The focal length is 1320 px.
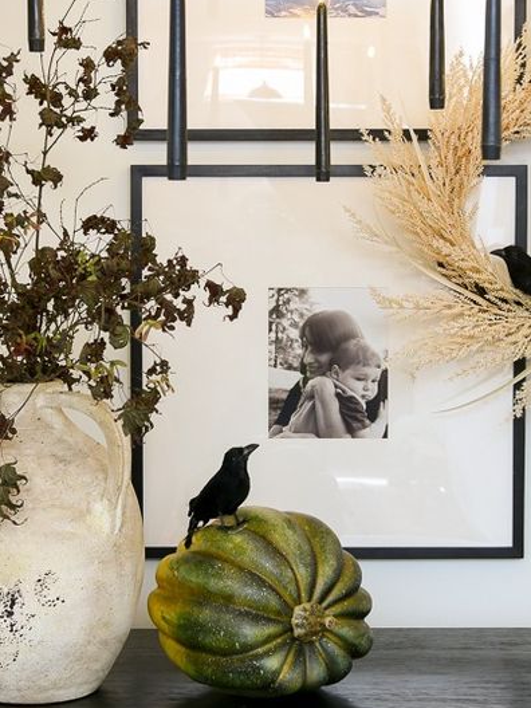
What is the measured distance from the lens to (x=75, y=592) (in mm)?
1545

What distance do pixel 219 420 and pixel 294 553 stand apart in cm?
43

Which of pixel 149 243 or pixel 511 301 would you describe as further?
pixel 511 301

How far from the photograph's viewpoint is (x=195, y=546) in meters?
1.60

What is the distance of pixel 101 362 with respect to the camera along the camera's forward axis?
1.60 m

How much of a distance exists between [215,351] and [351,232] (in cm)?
27

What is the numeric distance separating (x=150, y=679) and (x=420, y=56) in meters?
0.97

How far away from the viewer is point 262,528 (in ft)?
5.25

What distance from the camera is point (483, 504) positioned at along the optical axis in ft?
6.51

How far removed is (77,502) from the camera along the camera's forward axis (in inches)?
61.3

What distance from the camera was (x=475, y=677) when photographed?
5.53 feet

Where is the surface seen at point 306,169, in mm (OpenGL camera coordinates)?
(61, 274, -1956)

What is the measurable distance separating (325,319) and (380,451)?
0.21 meters

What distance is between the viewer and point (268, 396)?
1977 mm

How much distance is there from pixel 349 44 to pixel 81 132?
1.46 feet

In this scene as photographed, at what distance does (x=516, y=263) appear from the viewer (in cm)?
187

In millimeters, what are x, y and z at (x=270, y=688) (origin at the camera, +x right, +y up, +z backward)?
(6, -389, -1545)

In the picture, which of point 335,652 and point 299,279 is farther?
point 299,279

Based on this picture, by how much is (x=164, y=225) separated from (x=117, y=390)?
0.25 m

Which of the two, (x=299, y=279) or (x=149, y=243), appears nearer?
(x=149, y=243)

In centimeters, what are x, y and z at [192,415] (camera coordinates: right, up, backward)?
(-11, -9, -198)
